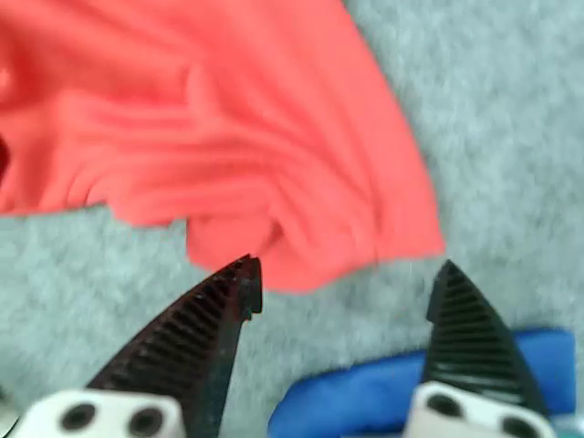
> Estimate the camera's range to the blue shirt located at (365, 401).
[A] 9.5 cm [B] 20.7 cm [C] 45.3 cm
[B]
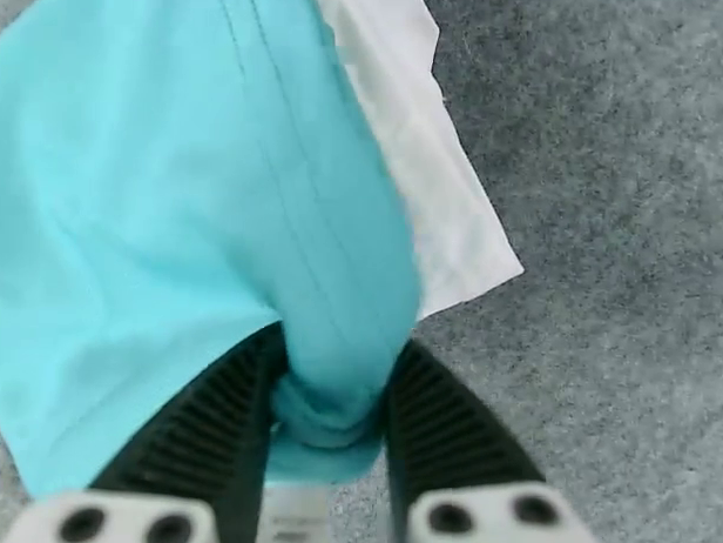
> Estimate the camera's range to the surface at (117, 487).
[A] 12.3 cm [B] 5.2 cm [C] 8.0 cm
[C]
